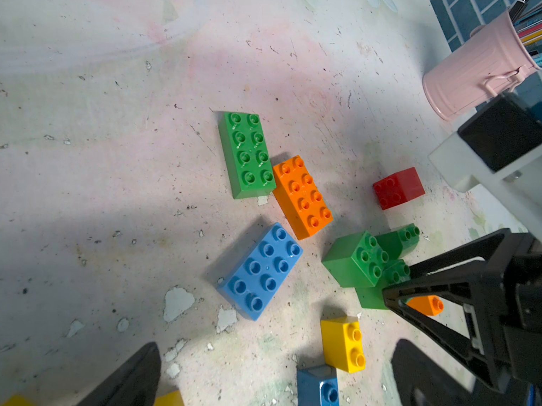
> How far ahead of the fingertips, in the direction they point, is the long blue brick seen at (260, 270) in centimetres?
6.8 centimeters
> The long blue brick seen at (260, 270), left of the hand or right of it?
left
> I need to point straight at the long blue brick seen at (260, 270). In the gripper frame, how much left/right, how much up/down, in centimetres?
left by 1.1 centimeters, down by 2.3 centimeters
